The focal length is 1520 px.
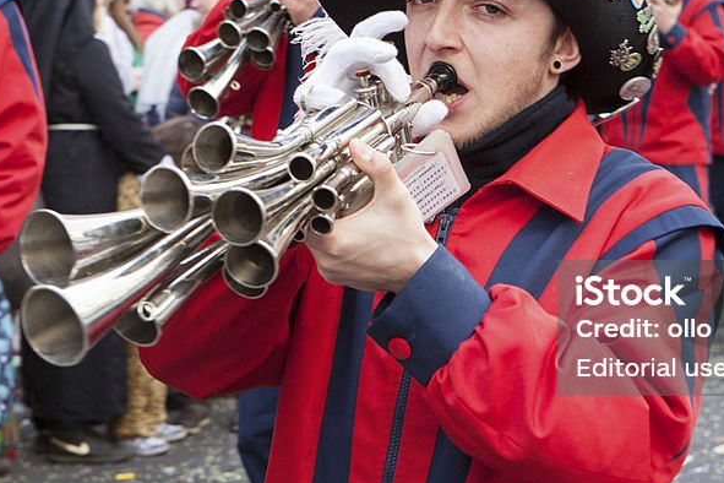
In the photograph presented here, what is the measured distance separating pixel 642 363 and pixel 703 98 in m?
6.38

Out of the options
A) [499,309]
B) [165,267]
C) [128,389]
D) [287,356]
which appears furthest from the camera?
[128,389]

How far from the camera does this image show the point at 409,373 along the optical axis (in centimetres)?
218

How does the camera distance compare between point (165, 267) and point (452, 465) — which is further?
point (452, 465)

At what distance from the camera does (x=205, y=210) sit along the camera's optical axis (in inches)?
70.2

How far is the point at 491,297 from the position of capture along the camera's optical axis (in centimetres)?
217

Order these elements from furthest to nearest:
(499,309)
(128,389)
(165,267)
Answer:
(128,389)
(499,309)
(165,267)

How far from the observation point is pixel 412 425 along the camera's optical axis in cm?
230

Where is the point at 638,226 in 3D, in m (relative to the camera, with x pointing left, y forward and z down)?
(-0.42, 2.30, -0.02)

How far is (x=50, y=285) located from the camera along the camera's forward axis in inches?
68.9

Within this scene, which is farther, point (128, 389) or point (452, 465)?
point (128, 389)

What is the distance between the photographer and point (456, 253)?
2.35 meters

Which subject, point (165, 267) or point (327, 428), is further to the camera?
point (327, 428)

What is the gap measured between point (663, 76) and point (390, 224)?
637 centimetres

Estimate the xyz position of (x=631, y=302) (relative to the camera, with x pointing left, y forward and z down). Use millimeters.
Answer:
(-391, 2199, 88)

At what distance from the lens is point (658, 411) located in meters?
2.15

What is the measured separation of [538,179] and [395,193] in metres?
0.45

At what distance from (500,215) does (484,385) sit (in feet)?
1.34

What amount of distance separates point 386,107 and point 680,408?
0.60 metres

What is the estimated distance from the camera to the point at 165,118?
7448 millimetres

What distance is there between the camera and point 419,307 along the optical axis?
2.06 metres

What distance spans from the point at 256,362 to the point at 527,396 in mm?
572

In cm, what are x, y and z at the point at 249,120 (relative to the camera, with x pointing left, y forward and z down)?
(34, 468, -37)
